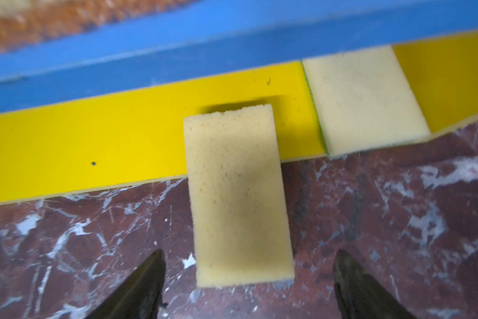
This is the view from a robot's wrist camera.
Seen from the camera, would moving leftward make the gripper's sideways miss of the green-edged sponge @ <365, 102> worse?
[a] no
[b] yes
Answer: [b]
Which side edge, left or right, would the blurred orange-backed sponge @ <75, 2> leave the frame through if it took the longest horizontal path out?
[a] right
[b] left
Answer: [a]
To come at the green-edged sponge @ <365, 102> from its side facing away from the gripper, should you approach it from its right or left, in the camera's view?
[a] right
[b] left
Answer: [a]
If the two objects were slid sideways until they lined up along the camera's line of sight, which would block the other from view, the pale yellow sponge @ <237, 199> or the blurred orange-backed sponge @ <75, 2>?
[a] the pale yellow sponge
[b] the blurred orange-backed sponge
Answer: [b]
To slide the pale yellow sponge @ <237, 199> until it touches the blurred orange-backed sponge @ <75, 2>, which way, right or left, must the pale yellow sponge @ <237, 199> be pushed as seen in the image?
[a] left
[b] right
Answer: [a]
